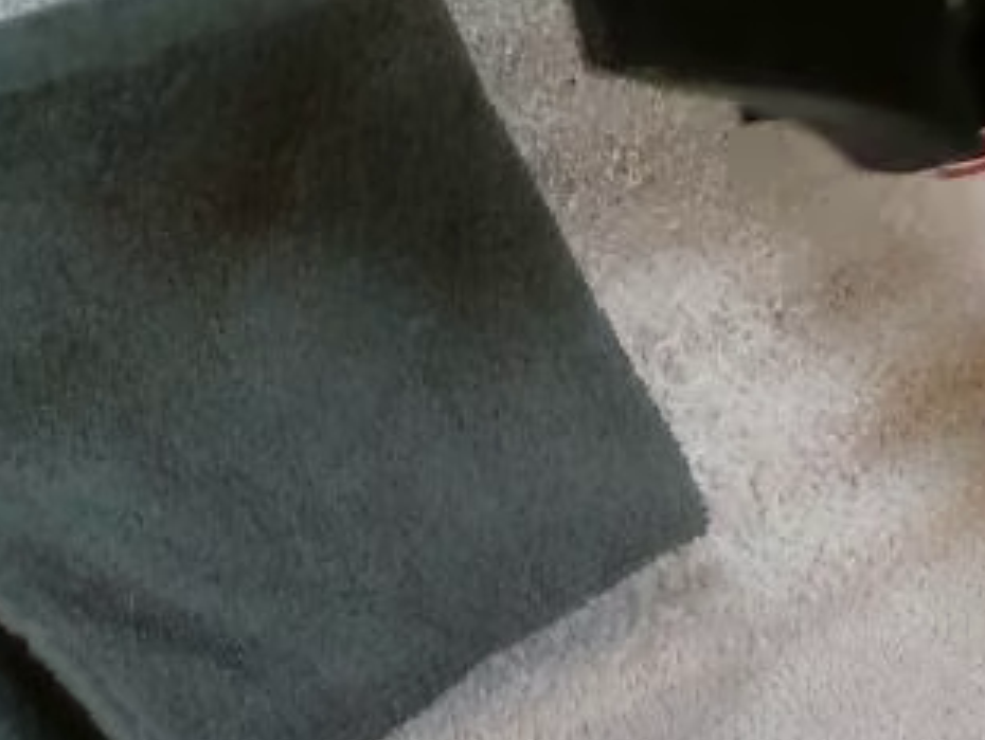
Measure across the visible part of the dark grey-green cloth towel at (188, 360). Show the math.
Real span ≈ 14.3 cm
Endpoints: (13, 23), (383, 733)
Span in the image = √((383 - 13)² + (733 - 23)²) = 801 px
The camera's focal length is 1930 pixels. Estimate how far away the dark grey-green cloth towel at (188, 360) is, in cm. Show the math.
Depth = focal length × real span / span in the image = 1930 × 14.3 / 801 = 34.5 cm
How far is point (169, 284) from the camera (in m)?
0.351
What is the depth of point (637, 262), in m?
0.438
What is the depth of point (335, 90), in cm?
38.8
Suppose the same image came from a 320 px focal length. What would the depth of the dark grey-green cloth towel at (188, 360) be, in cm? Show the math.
Depth = focal length × real span / span in the image = 320 × 14.3 / 801 = 5.7 cm
